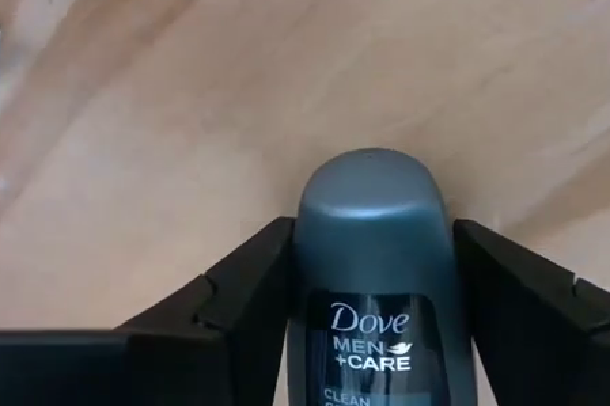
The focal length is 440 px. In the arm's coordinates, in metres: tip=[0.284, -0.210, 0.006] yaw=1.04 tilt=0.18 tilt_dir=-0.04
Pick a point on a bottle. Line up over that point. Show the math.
Bottle: at (371, 272)
Spot straight below the gripper: (370, 242)
Error right in the image ~ -0.004 m
Error up in the image ~ 0.014 m, ignoring height (the point only appears below the landing spot because of the viewpoint)
Image right, in the arm's axes = (cos(yaw), sin(yaw)) = (cos(1.04), sin(1.04)) = (0.506, 0.862)
Image up, in the arm's axes = (-sin(yaw), cos(yaw)) = (-0.862, 0.506)
Move = error right * image right + error up * image up = -0.004 * (0.506, 0.862) + 0.014 * (-0.862, 0.506) = (-0.014, 0.004) m
New position = tip + move = (0.284, -0.210) + (-0.014, 0.004) = (0.270, -0.206) m
Length of the move = sqrt((-0.014)**2 + 0.004**2) = 0.015 m
Lined up before moving (within 0.02 m)? 0.015 < 0.02, so yes
